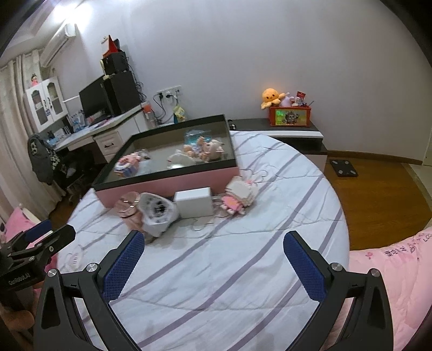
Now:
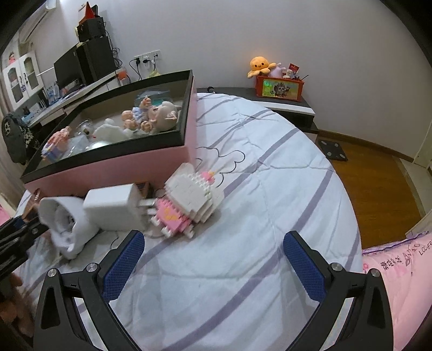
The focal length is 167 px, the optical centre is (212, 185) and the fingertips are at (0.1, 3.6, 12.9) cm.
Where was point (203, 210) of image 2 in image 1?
[249, 198]
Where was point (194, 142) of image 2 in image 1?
[238, 165]
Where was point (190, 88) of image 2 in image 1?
[228, 129]
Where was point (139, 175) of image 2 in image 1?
[205, 184]
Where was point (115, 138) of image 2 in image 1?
[186, 162]
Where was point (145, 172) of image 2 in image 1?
[210, 182]
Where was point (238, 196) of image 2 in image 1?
[266, 193]
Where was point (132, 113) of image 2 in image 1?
[191, 147]
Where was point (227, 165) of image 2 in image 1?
[257, 178]
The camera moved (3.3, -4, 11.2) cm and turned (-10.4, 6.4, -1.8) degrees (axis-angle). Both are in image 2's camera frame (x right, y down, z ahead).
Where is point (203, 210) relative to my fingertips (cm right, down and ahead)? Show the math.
Same point in image 1: (249, 198)
Lens distortion: small
With the camera's turn undone = (249, 198) rotated by (10.4, -6.4, 1.8) degrees = (230, 168)
Shift in y = 168 − 210 = -42 px
Pixels from centre = 168 − 185 = -17 px
Depth = (focal length × move down − pixels from centre × move ahead) / shift = (167 × (-4) − (-17) × 11.2) / (-42) = (-668 − (-190.4)) / (-42) = -477.6 / (-42) = 11.4 cm
Right of the camera = (x − centre x) × depth / focal length = (203 − 212) × 11.4 / 167 = -0.6 cm
Down from the camera = (y − centre y) × depth / focal length = (210 − 185) × 11.4 / 167 = 1.7 cm
Offset = (right, down, depth) − fingertips = (-0.6, 1.7, 11.4) − (0.1, 3.6, 12.9) = (-0.7, -1.9, -1.5) cm
Between the fingers? no
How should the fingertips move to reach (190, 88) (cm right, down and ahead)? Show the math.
Same point in image 1: (228, 129)
Lens distortion: too large to triangulate
Estimated depth ≈ 18.8 cm
Right of the camera ≈ -2.9 cm
Down from the camera ≈ -12.6 cm
Offset = (right, down, depth) − fingertips = (-2.9, -12.6, 18.8) − (0.1, 3.6, 12.9) = (-3.0, -16.2, 5.9) cm
Between the fingers? no
